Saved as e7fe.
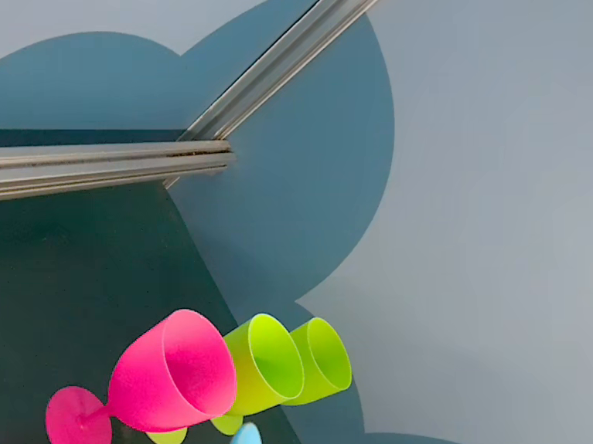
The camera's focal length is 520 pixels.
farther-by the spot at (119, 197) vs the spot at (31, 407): 259 mm.
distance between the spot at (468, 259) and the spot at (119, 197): 444 mm.
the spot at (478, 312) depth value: 708 mm.
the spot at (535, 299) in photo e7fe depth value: 684 mm.
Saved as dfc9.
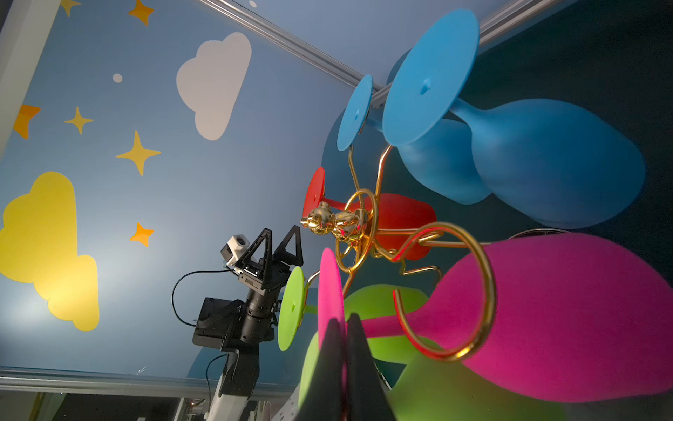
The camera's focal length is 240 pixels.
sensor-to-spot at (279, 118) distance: 761 mm.
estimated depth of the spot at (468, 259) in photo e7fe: 704 mm.
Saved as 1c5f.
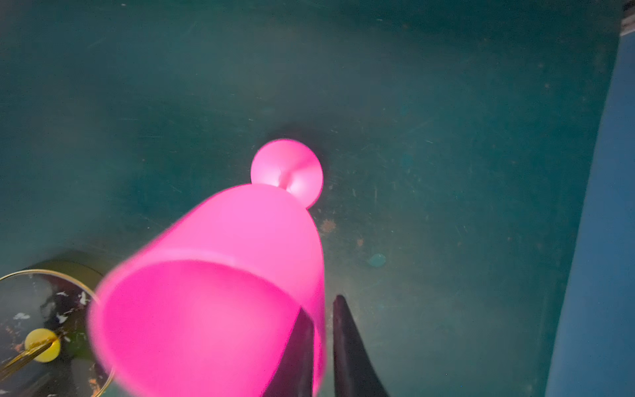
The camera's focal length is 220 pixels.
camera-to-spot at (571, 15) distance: 239 mm.
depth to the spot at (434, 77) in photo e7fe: 696 mm.
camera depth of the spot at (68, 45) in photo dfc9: 586 mm.
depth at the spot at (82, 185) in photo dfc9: 613 mm.
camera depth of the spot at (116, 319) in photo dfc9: 656 mm.
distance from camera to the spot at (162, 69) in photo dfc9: 652 mm.
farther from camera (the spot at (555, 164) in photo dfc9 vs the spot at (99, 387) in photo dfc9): The spot at (99, 387) in photo dfc9.
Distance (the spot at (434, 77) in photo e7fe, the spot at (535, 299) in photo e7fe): 270 mm.
